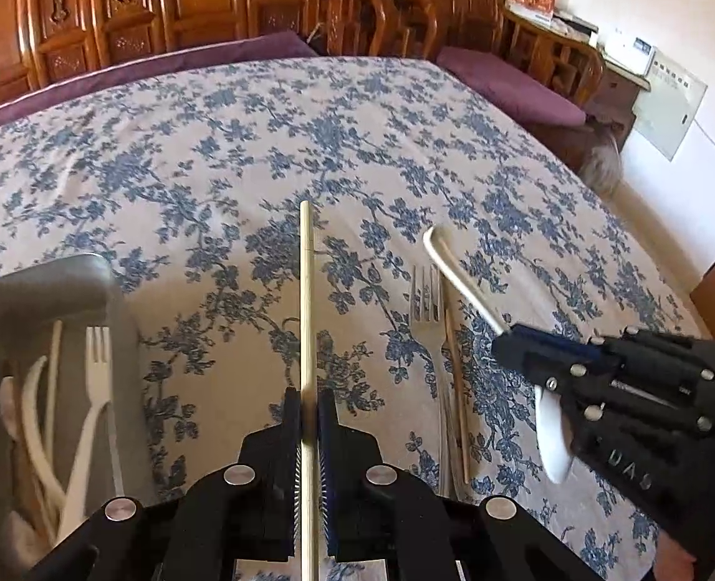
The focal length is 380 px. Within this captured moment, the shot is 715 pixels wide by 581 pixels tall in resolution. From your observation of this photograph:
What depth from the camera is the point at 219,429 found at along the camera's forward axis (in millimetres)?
194

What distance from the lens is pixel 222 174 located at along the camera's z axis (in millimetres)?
334

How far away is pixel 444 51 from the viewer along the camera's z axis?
43.41 inches

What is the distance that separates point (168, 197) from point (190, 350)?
0.16 metres

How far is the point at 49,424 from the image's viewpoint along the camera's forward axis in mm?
166

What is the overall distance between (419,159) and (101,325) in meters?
0.35

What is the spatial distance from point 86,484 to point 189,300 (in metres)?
0.14

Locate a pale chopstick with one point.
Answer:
[306,280]

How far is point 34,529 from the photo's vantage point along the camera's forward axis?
0.406ft

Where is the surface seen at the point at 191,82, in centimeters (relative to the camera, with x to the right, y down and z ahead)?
(-24.4, -32.4, 48.6)

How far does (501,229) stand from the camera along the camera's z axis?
34.5 cm

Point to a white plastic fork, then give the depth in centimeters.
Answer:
[94,411], 17.5 centimeters

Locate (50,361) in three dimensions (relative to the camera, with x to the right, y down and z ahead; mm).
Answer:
(-199, 46, 189)

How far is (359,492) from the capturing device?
7.7 cm

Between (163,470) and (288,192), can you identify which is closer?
(163,470)

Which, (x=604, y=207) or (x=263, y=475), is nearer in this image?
(x=263, y=475)

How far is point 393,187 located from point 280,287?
0.16 meters

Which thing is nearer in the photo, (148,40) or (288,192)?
(288,192)

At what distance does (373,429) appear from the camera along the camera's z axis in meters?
0.21
